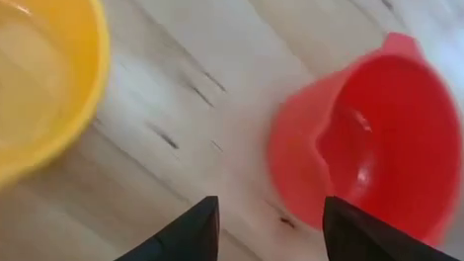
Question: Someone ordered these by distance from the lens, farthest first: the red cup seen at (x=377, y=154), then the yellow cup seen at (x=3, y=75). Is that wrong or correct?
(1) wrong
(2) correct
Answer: 2

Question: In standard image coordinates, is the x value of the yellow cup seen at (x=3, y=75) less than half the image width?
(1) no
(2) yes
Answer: 2

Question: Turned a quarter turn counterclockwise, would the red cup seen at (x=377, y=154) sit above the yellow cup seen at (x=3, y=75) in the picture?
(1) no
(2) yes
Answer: 2

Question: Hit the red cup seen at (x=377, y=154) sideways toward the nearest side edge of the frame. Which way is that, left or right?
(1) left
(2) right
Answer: 2

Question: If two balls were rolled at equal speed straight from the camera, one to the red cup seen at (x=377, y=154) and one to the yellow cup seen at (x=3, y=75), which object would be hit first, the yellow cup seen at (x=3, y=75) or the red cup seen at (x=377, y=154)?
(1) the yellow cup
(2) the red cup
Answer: 1

